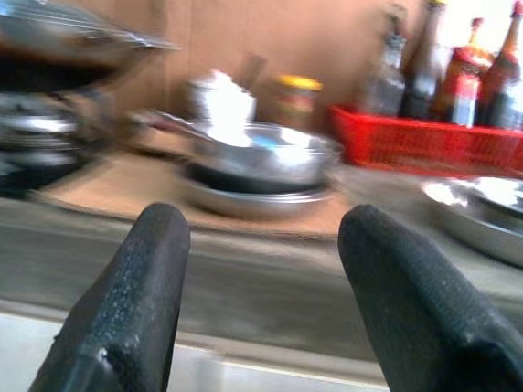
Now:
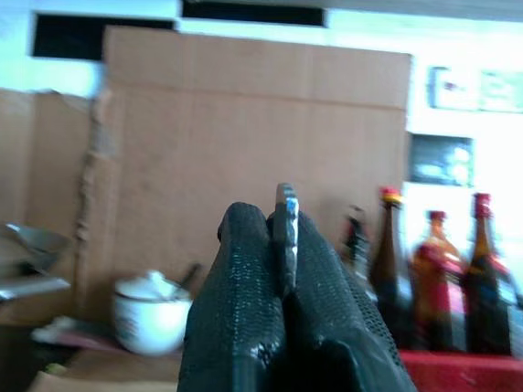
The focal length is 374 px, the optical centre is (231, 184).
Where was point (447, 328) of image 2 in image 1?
[459, 109]
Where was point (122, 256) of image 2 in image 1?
[196, 64]
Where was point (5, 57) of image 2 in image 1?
out of view
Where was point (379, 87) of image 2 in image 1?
out of view
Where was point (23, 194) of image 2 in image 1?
[112, 11]
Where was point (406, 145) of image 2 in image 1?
out of view
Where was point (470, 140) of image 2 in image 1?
out of view
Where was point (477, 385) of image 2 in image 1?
[471, 146]
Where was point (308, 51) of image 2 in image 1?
out of view
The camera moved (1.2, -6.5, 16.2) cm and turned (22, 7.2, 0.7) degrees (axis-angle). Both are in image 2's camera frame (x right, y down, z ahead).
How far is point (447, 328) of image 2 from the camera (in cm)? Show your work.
In image 1: (459, 109)
Lens distortion: small
With the camera's turn undone = (459, 109) rotated by (-22, -7.2, -0.7) degrees = (398, 252)
Parallax in y = 252 - 328 = -76 px
Pixels from centre = 252 - 184 = 68 px
Depth = (focal length × move down - pixels from centre × move ahead) / parallax = (374 × (-6.5) - 68 × 16.2) / (-76) = (-2431 - 1101.6) / (-76) = -3532.6 / (-76) = 46.5 cm
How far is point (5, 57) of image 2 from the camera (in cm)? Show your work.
In image 1: out of view, so can't triangulate
Depth by eye ≈ 75.1 cm
